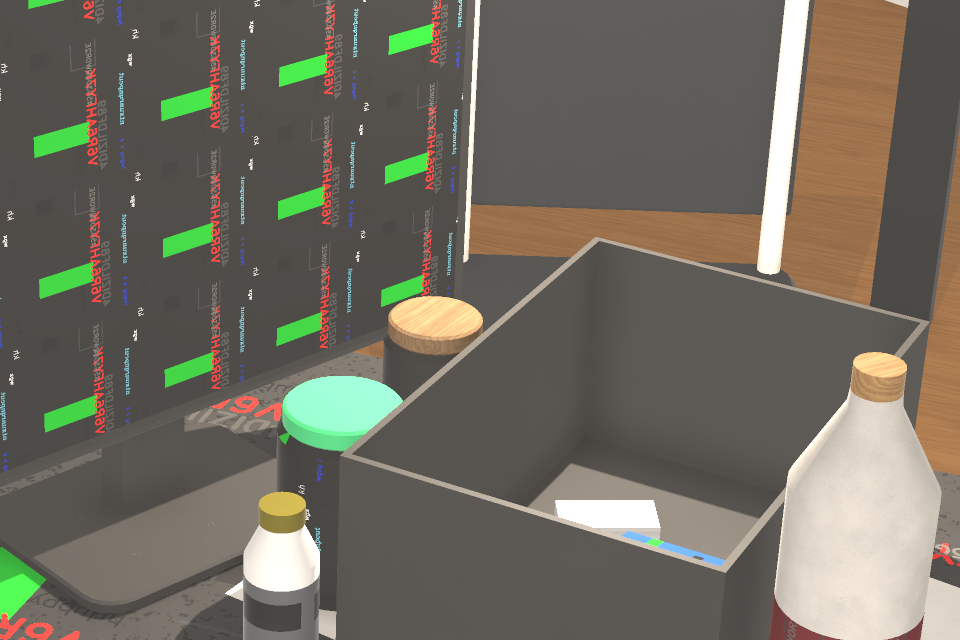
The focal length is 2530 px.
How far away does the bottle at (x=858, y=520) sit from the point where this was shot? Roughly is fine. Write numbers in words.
one hundred forty-two centimetres
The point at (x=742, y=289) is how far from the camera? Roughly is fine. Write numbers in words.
one hundred eighty-four centimetres
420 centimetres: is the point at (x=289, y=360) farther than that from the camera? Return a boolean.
false
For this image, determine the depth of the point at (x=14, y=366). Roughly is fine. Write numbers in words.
one hundred sixty-seven centimetres
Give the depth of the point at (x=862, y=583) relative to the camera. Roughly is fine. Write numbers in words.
one hundred forty-three centimetres
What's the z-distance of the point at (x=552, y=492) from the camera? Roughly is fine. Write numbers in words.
one hundred eighty-eight centimetres
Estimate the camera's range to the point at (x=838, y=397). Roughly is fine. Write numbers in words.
one hundred eighty-four centimetres
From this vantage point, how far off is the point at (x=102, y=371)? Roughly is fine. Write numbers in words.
one hundred seventy-three centimetres
